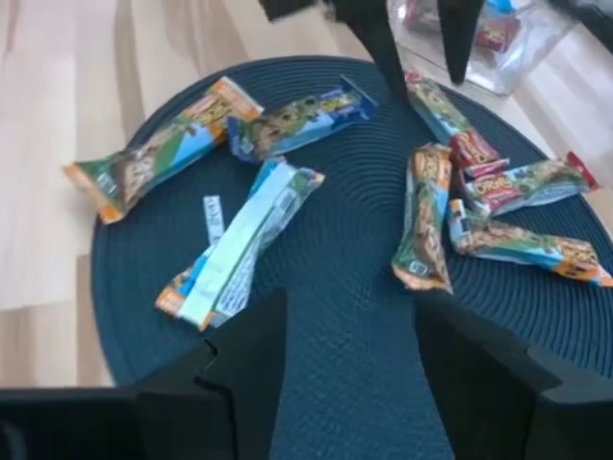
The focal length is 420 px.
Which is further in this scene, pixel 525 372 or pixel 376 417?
pixel 376 417

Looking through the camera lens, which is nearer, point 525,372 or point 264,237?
point 525,372

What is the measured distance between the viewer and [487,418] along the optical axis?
0.07 metres

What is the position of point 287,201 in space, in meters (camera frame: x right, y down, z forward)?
(-0.011, -0.018, 0.257)

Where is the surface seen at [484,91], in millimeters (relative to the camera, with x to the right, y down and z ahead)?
(181, -141, 418)

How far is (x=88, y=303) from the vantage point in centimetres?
21.9

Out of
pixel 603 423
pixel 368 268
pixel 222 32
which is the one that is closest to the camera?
pixel 603 423

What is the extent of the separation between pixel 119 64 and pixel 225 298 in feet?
0.74

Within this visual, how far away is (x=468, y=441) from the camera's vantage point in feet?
0.26

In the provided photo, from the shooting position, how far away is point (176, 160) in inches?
10.22

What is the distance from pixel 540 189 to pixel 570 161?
0.05 m

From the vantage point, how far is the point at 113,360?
20.4 cm

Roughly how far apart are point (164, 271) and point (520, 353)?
20.3 cm

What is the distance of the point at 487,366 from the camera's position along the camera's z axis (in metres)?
0.07

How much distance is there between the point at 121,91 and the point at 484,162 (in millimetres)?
282

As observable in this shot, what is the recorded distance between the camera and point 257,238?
0.769 ft

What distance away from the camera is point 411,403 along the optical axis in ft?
0.73

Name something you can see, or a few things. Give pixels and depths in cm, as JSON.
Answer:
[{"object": "bars", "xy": [244, 243], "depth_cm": 23.0}]
